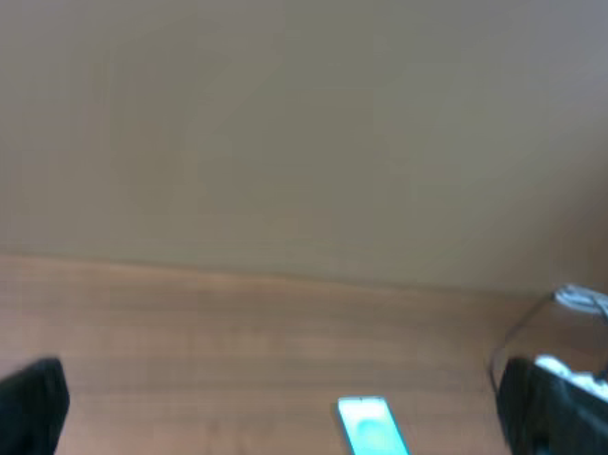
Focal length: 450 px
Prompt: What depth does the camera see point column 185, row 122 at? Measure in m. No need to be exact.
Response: It's roughly 0.60 metres from the lens.

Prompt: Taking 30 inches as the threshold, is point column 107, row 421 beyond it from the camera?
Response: No.

